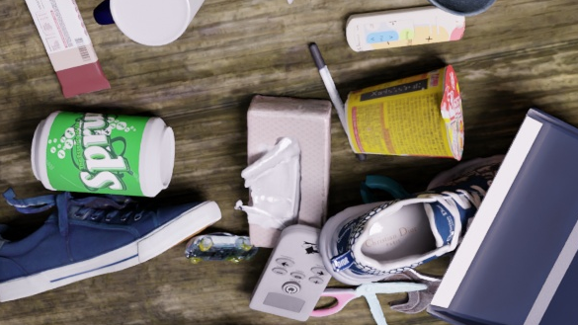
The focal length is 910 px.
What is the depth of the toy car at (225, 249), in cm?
106.7
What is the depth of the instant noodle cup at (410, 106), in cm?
96.4
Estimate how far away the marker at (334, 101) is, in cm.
100.1
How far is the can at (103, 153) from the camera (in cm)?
100.3
